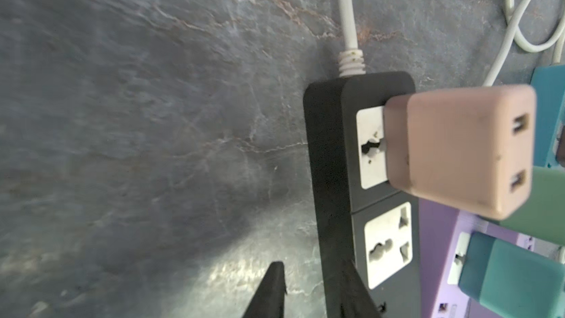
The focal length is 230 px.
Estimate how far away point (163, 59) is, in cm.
8.8
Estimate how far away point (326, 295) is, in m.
0.139
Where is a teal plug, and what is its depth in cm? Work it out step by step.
Position in the image: (516, 282)
Edge pixels: (503, 317), (529, 251)
Span in the image = √((529 - 503)² + (317 - 251)²) = 71 px
Real span ≈ 4.1 cm
Distance from the camera = focal length × real span / span in the image = 230 × 4.1 / 71 = 13.3 cm
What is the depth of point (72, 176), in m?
0.078
